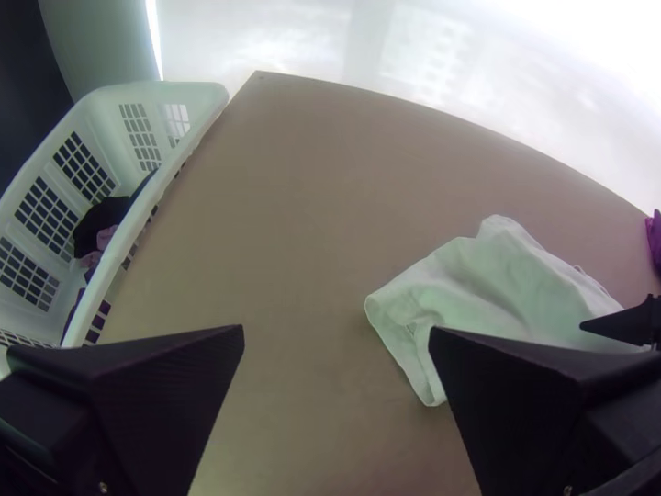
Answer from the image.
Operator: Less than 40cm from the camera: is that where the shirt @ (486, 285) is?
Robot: Yes.
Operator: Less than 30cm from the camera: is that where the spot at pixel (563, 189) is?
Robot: No.
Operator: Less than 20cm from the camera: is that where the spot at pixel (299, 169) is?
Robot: No.
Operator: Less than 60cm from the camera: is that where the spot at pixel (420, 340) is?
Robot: Yes.
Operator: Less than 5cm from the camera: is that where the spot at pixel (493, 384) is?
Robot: No.
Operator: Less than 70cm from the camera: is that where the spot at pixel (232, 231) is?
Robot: Yes.
